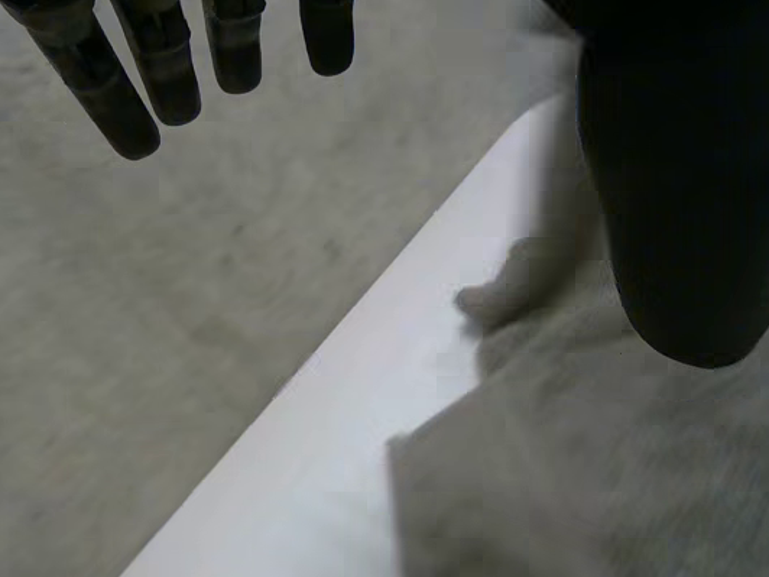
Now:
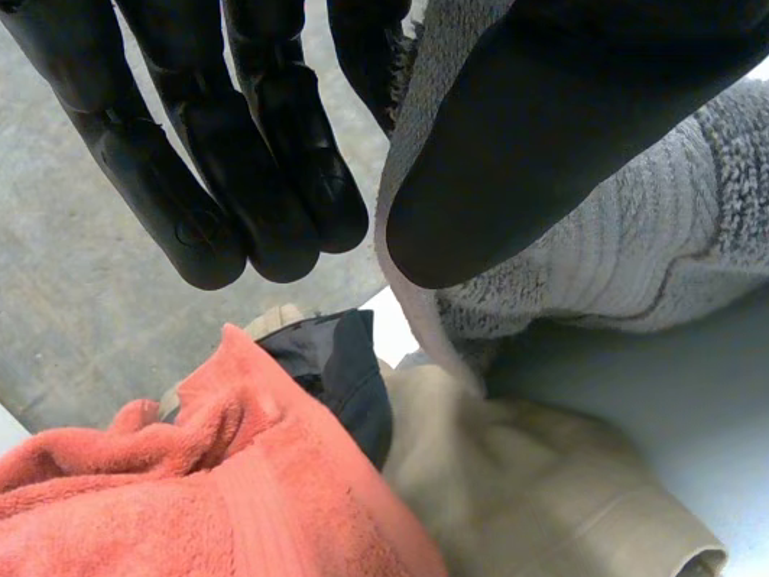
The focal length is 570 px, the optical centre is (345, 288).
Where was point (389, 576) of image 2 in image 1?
out of view
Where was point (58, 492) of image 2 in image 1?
out of view
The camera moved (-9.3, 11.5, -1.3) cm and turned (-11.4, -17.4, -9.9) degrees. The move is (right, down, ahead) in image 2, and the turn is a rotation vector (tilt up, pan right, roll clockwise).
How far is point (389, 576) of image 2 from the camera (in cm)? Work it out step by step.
In image 1: out of view, so can't triangulate
Depth ≈ 19.9 cm
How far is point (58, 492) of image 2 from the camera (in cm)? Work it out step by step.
In image 1: out of view, so can't triangulate
Depth ≈ 26.9 cm
